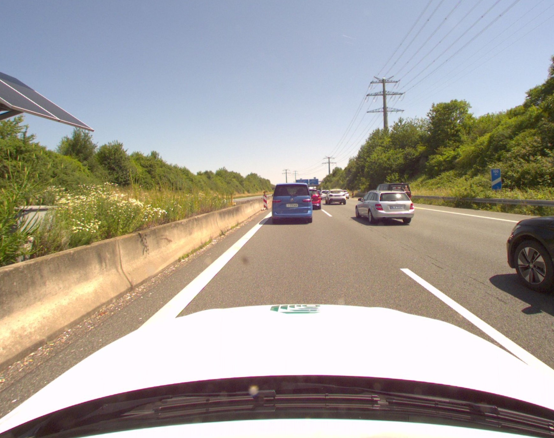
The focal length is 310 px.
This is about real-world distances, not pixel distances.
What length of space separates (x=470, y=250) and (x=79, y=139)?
4904cm

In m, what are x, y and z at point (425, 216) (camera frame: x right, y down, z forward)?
(7.83, -0.14, 15.80)

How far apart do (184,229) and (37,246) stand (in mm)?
4055

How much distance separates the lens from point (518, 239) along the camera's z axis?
4.64m

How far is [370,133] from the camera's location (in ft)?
244

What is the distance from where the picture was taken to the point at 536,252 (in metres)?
4.31

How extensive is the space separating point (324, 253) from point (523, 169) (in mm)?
20759

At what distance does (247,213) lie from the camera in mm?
17633

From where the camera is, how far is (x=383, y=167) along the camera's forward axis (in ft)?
173

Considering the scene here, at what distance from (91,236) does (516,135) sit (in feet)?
107

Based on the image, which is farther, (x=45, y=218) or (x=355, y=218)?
(x=355, y=218)

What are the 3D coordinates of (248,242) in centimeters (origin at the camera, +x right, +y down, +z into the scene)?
(-82, 66, 923)

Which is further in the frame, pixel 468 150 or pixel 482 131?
pixel 482 131

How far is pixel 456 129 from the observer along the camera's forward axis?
133 feet

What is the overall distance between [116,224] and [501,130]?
3341cm

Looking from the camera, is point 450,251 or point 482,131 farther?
point 482,131

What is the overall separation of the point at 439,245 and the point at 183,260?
6354mm

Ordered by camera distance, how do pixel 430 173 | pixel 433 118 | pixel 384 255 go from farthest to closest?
pixel 433 118 → pixel 430 173 → pixel 384 255

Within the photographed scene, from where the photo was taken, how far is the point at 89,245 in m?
4.38

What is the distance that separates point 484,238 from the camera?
876 cm

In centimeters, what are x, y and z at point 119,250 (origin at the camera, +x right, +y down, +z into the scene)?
(-244, 46, 500)

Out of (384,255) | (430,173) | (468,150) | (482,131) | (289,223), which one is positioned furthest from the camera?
(430,173)

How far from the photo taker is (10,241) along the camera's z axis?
3535 millimetres
